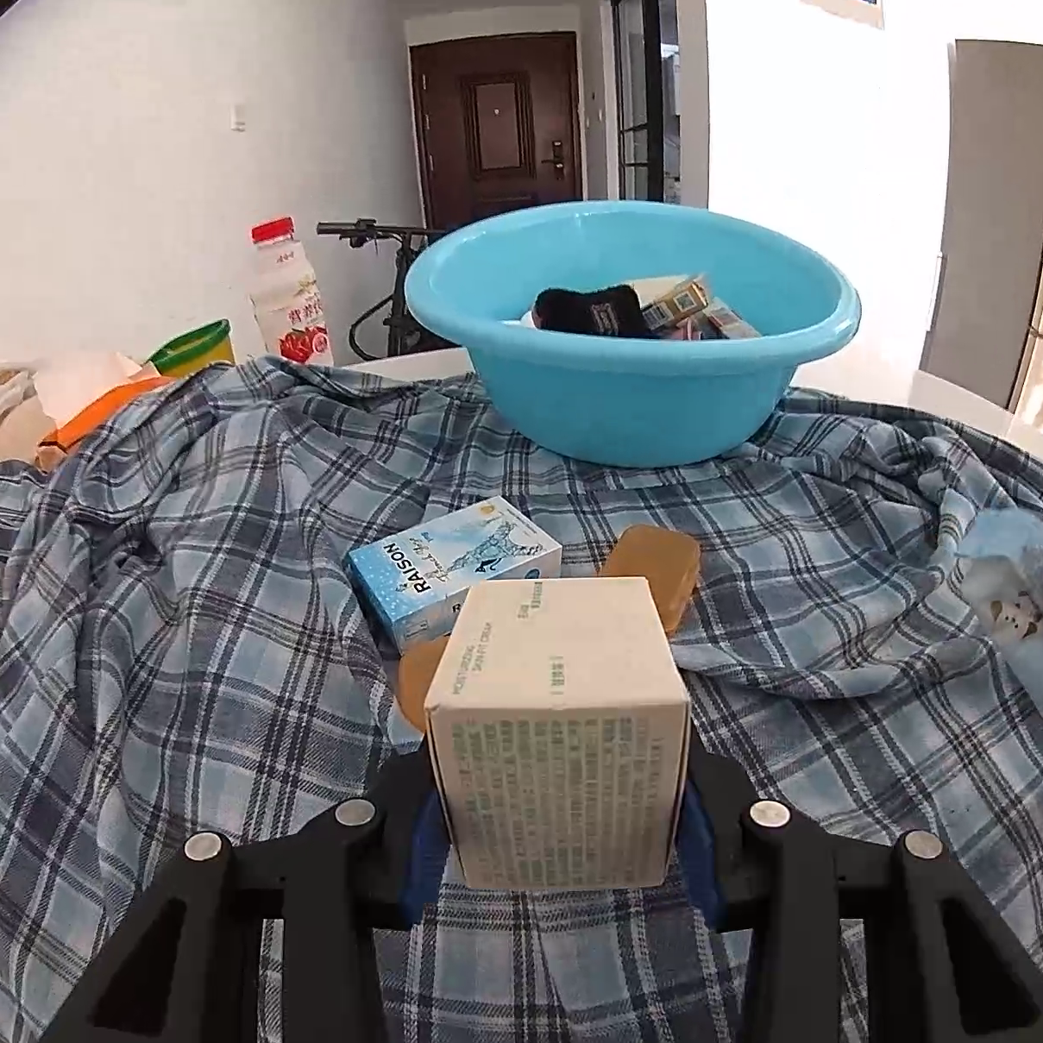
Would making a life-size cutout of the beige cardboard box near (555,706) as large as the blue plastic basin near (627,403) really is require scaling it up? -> yes
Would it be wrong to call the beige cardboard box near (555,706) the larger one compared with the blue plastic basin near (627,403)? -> yes
